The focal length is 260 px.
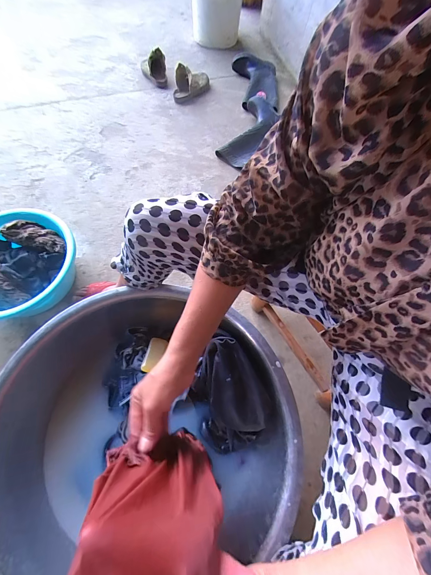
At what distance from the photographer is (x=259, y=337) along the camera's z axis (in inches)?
24.30

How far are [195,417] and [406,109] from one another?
2.231 ft

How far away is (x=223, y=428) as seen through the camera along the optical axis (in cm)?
64.1

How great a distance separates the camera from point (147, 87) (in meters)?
1.347

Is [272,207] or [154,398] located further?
[154,398]

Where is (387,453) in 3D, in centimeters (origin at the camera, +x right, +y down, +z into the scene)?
(20.7, 19.9, 30.8)

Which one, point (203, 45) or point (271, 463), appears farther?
point (203, 45)

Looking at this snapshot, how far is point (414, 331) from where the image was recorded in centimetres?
20.8

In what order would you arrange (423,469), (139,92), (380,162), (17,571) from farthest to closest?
(139,92)
(17,571)
(423,469)
(380,162)

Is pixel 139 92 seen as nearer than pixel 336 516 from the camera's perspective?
No

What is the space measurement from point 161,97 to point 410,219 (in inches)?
59.80

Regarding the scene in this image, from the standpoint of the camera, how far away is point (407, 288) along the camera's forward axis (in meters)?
0.201

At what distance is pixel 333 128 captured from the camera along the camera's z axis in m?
0.197

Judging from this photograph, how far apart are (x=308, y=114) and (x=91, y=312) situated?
0.610 m

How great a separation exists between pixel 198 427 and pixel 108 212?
0.825 metres

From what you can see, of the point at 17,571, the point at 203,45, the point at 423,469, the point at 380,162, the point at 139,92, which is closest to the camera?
the point at 380,162

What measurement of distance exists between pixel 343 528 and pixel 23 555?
0.588m

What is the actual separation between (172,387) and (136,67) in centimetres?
183.3

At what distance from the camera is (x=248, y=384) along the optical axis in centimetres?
59.0

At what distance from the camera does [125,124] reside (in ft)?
4.011

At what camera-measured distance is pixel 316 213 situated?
0.296 metres

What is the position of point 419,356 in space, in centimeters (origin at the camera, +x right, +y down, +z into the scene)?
(17.3, 5.9, 21.9)

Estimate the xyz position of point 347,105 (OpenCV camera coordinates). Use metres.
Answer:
(0.086, -0.119, 0.168)
